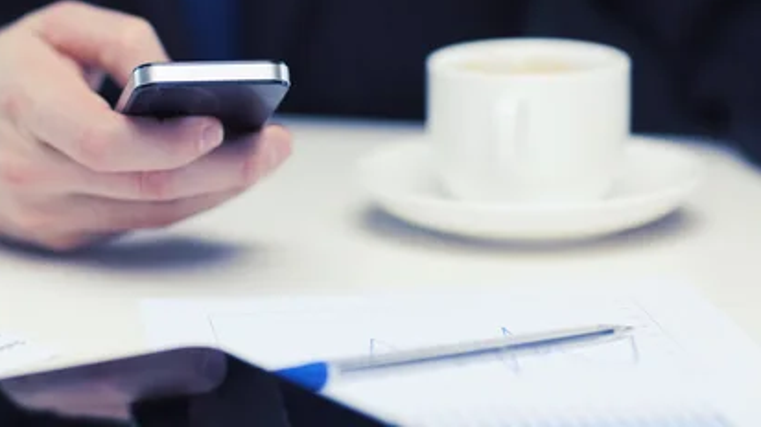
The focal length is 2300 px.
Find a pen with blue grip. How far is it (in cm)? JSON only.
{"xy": [439, 354], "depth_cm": 79.6}
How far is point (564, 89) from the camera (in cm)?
93.5
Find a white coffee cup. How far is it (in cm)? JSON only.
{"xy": [527, 118], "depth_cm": 94.1}
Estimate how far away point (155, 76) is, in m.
0.808
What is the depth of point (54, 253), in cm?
94.4
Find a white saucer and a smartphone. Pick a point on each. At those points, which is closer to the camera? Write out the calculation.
White saucer: at (533, 221), depth ≈ 91.8 cm
Smartphone: at (209, 92), depth ≈ 82.3 cm
Comparison: 82.3 < 91.8
Closer: smartphone
